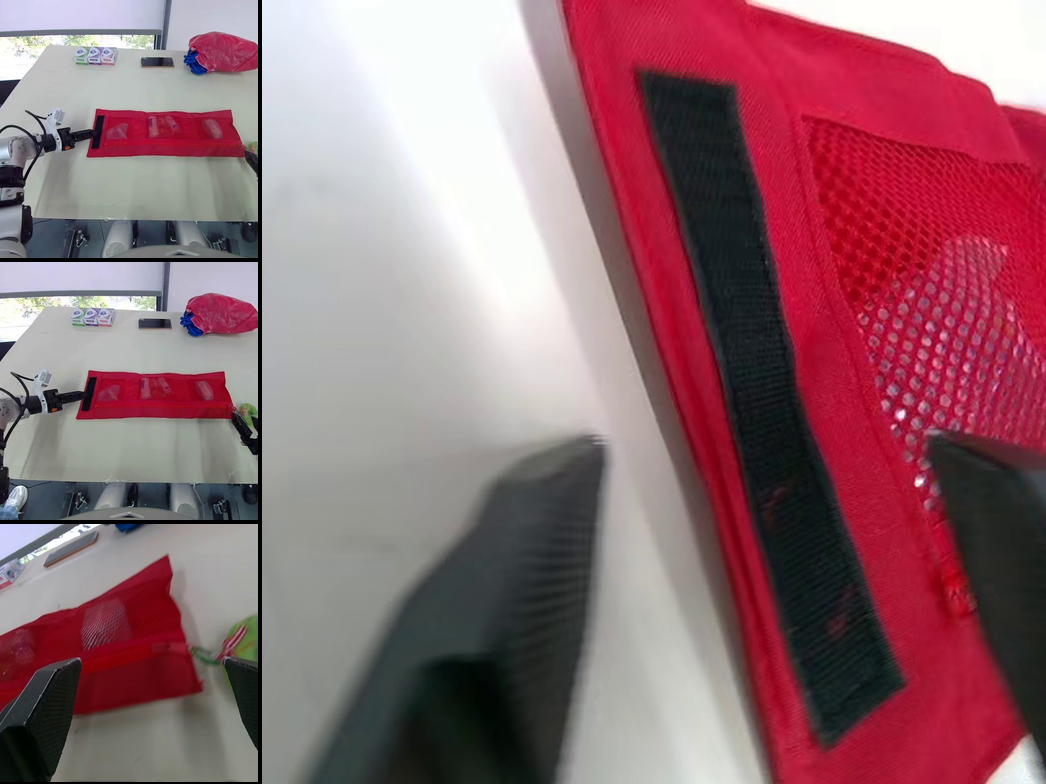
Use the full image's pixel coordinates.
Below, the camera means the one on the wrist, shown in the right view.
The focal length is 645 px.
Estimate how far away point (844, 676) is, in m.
0.109
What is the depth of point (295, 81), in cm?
8.8
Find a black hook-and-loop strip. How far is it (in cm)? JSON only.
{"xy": [765, 425], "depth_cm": 11.2}
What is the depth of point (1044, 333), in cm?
17.4
